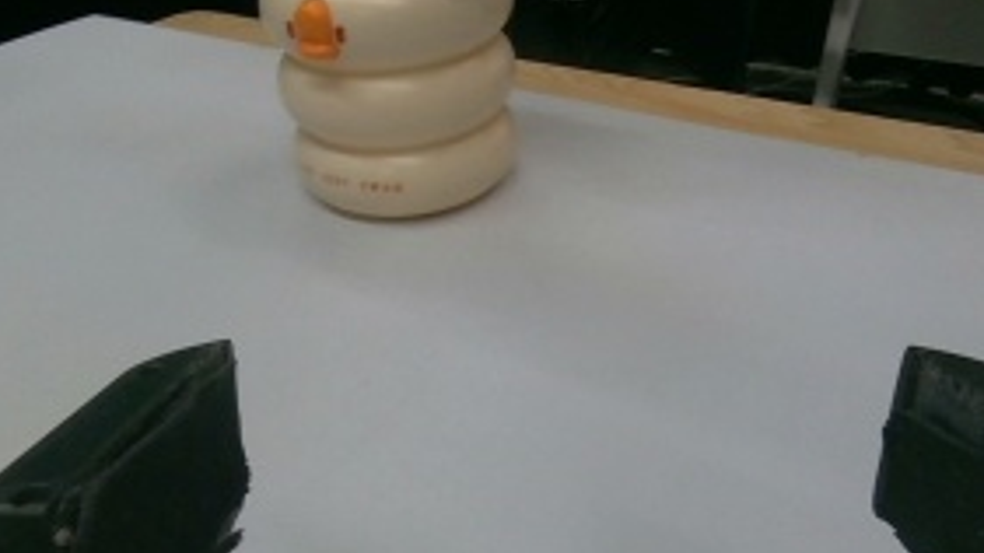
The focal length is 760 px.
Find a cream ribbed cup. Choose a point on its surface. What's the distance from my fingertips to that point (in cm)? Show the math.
Where the fingertips would meet: at (542, 386), depth ≈ 11.2 cm
Cream ribbed cup: at (397, 54), depth ≈ 28.2 cm
Forward = object depth − fingertip depth = 28.2 − 11.2 = 17.0 cm
Right of the fingertips ≈ -4.0 cm
Down from the fingertips ≈ -11.4 cm
Distance = √(forward² + right² + down²) = √(17.0² + (-4.0)² + (-11.4)²) = 20.9 cm
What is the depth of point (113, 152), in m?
0.406
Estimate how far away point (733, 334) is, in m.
0.260
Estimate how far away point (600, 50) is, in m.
1.944
